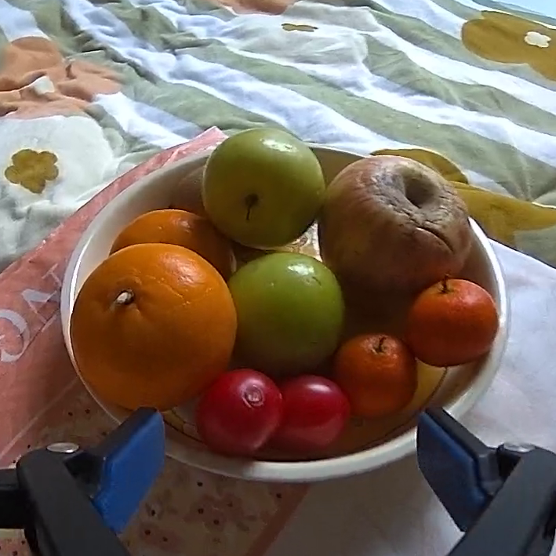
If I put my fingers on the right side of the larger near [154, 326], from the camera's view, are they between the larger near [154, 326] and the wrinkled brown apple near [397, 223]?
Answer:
Yes
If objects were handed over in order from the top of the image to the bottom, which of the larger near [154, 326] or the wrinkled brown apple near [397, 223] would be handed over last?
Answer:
The larger
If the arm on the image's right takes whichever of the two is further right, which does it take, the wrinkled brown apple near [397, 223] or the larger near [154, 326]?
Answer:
The wrinkled brown apple
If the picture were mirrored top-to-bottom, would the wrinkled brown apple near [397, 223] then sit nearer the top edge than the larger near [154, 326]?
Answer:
No
